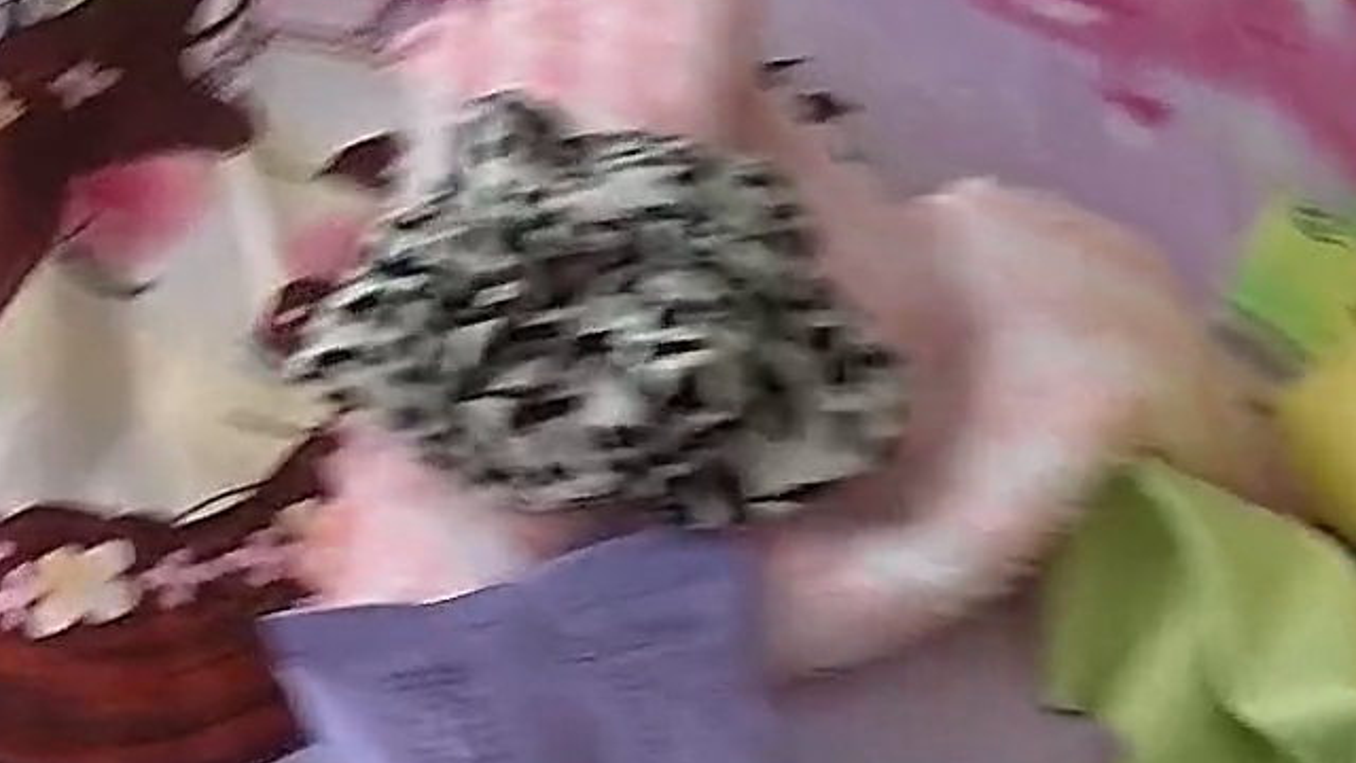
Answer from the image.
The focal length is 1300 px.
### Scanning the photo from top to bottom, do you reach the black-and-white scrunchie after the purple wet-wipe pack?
no

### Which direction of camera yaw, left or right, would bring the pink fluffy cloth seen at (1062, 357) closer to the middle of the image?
right

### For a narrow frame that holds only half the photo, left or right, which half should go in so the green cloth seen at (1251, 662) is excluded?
left

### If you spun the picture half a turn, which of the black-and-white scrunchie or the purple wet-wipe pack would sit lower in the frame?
the black-and-white scrunchie

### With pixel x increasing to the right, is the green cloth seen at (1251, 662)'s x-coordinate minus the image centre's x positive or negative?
positive

